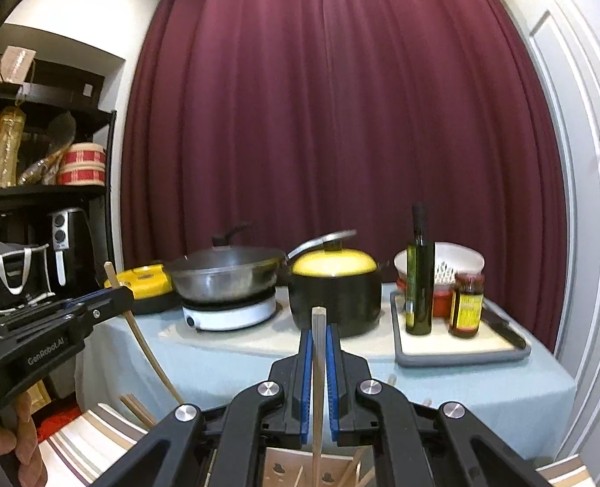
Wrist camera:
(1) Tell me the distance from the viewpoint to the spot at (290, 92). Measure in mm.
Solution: 898 mm
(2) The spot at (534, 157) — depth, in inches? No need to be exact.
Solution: 21 in
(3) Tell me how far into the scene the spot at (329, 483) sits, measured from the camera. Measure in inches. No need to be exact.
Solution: 8 in
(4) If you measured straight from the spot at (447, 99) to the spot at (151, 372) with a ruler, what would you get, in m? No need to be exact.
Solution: 1.18 m
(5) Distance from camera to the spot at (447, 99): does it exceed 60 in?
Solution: No
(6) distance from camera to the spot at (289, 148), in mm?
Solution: 927 mm
